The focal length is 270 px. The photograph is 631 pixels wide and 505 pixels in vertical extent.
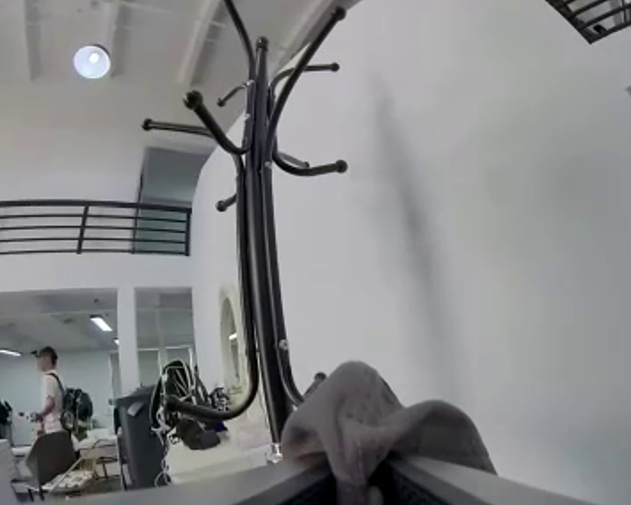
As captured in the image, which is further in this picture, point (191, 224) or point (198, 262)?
point (191, 224)

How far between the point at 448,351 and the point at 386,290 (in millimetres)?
189

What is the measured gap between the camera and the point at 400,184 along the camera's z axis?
1.807 feet

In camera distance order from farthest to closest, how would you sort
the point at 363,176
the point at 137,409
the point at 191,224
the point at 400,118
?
the point at 191,224
the point at 137,409
the point at 363,176
the point at 400,118

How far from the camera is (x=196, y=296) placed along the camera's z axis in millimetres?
3112

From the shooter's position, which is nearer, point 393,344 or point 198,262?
point 393,344

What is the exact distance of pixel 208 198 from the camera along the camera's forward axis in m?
2.78

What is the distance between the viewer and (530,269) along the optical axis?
0.30 meters

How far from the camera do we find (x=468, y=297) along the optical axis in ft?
1.25

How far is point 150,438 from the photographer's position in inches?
56.45

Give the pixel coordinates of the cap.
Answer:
(381, 415)

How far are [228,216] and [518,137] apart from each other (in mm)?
1782

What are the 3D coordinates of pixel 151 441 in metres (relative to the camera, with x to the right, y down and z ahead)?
(-1.169, 1.174, 1.421)

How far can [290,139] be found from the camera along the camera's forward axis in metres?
1.10

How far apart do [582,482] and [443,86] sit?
2.394 ft

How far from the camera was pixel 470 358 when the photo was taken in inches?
14.00

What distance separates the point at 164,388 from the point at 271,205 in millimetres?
1394

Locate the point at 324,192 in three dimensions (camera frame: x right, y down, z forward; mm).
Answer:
(24, -177, 811)
